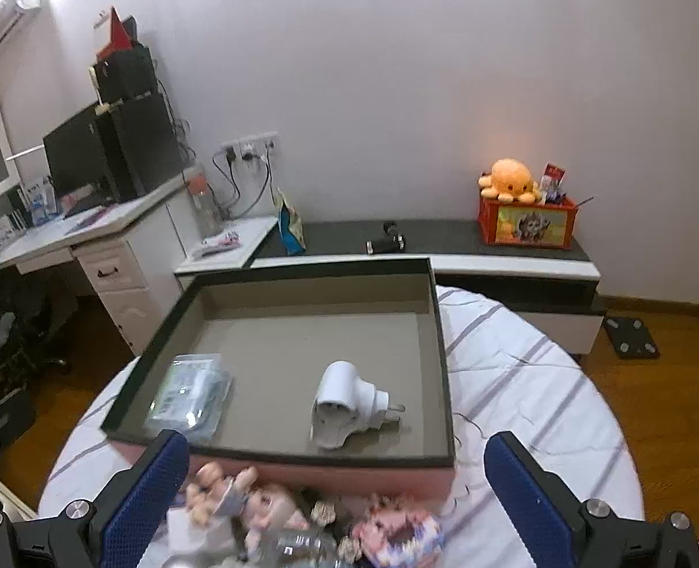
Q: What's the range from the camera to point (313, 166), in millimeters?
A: 1304 mm
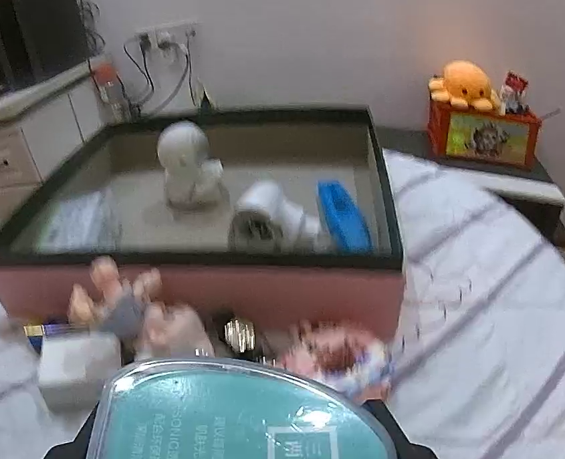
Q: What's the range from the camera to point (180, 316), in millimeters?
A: 206 mm
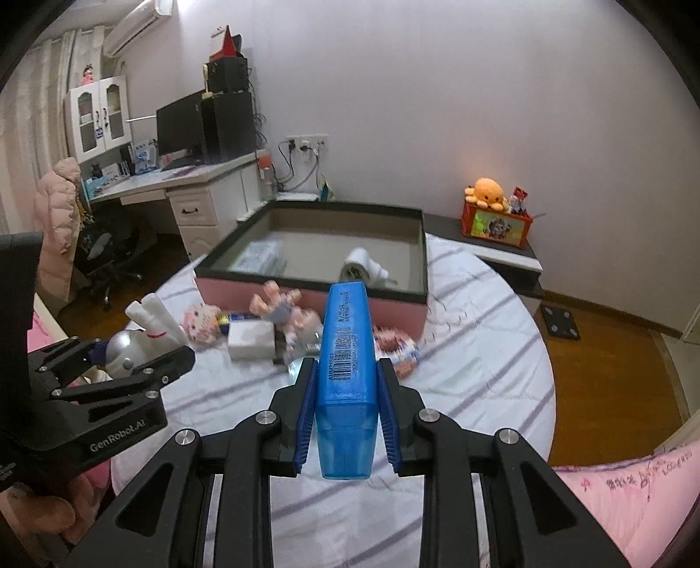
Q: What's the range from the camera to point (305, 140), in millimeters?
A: 1260 mm
